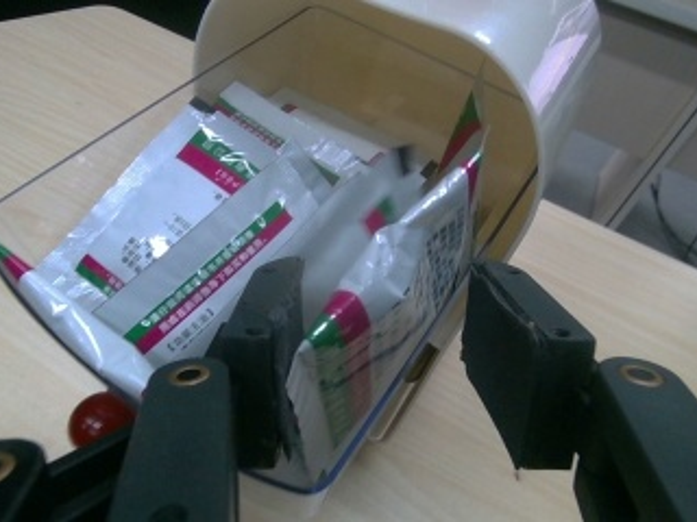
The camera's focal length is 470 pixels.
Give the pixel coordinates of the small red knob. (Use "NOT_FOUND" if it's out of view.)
(101, 416)

